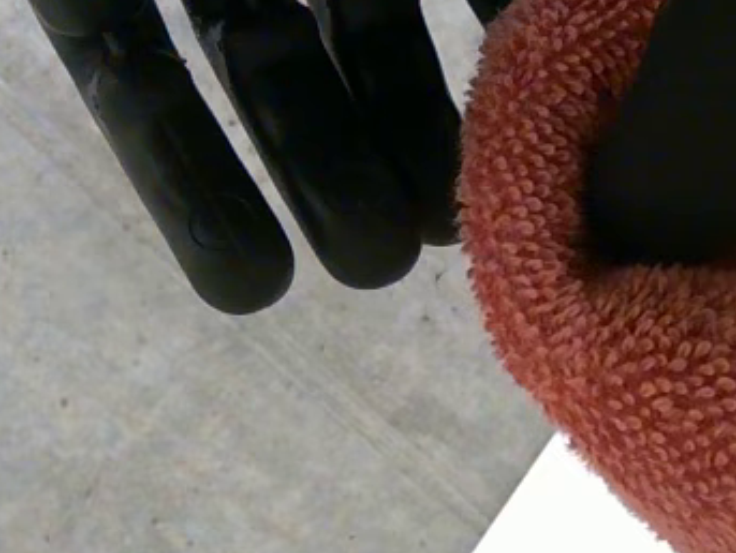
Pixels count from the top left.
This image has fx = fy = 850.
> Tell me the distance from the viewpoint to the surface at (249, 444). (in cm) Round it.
66cm
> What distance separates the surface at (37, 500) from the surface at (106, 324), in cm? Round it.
13cm
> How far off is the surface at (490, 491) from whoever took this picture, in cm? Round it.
70cm
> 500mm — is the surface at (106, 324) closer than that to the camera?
No
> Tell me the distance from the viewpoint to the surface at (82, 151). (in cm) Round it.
68cm
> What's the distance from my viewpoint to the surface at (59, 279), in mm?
652mm
